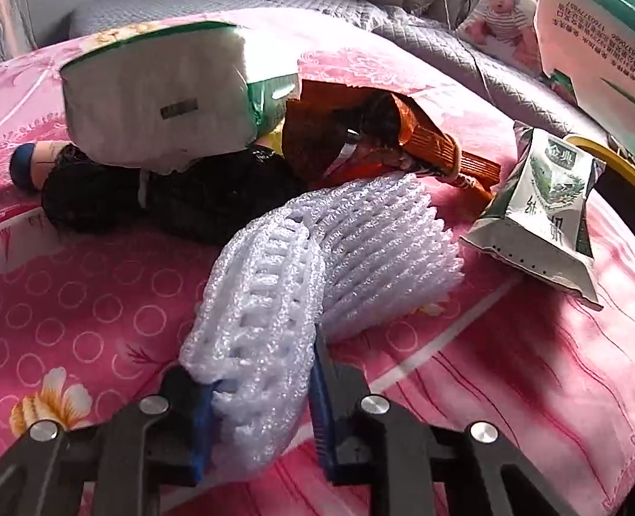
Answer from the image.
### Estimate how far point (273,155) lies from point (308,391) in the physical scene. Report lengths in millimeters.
about 104 millimetres

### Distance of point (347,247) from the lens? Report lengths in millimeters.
about 137 millimetres

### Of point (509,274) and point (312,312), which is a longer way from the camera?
point (509,274)

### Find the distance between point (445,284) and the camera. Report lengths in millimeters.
about 147 millimetres

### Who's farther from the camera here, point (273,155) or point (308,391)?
point (273,155)

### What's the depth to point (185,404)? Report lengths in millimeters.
about 78 millimetres

